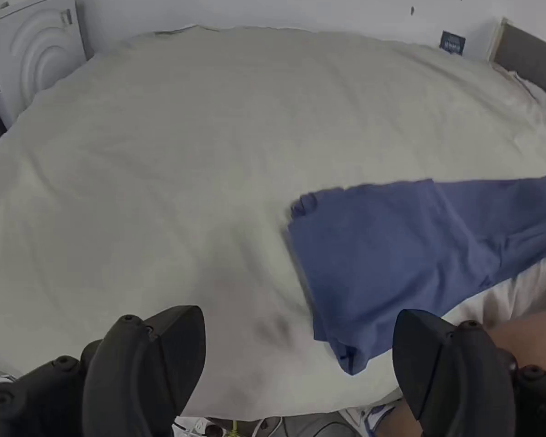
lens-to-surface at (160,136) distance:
36 centimetres.
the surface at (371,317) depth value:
20 centimetres.
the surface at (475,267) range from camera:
22 centimetres.
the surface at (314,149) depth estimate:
35 centimetres.
